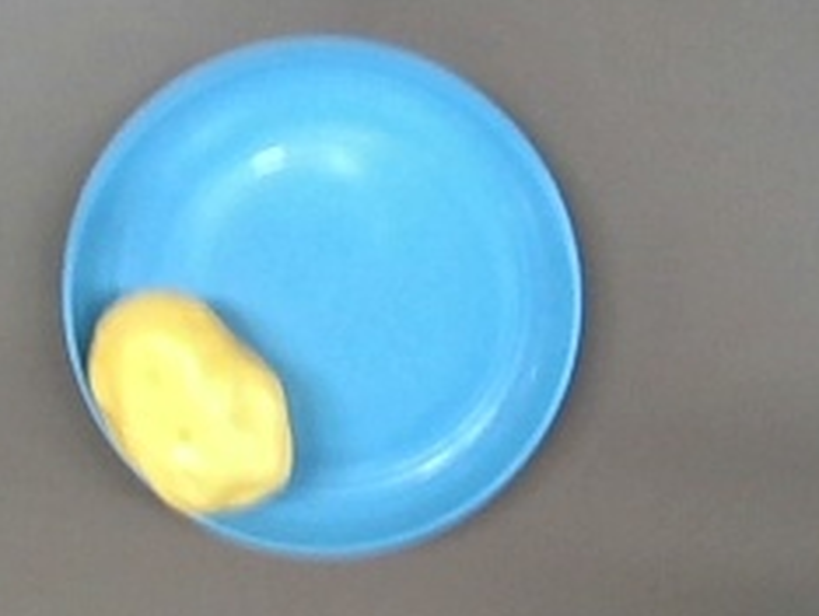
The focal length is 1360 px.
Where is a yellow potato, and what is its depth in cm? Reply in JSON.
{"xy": [187, 397], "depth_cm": 49.5}
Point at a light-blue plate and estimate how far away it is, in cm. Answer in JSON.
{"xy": [327, 187], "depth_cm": 53.0}
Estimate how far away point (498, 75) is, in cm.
52.7
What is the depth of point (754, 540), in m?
0.548
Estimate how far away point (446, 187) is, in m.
0.525
